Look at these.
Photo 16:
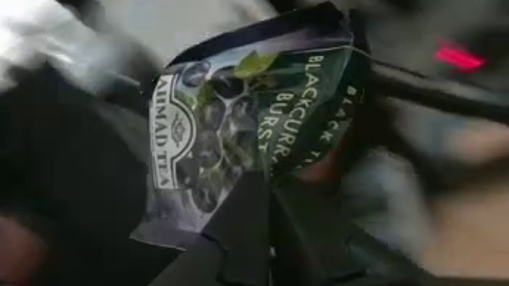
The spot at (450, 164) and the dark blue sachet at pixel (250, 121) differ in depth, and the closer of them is the dark blue sachet at pixel (250, 121).
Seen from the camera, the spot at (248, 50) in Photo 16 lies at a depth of 13.7 cm.
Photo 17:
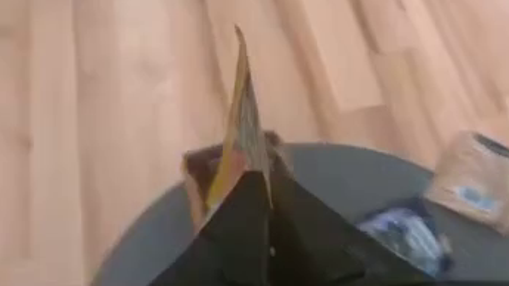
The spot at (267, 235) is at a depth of 7.9 cm.
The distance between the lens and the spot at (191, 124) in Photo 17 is 42.4 cm.
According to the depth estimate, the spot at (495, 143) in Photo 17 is 40.4 cm from the camera.
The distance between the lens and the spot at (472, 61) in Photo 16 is 92.9 cm.
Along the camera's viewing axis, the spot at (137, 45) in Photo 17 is 46.0 cm out.
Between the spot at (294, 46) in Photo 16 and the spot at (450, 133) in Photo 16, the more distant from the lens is the spot at (450, 133) in Photo 16.
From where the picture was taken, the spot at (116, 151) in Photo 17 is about 41.8 cm away.
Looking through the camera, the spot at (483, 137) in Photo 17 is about 40.6 cm away.
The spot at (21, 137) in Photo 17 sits 42.7 cm from the camera.
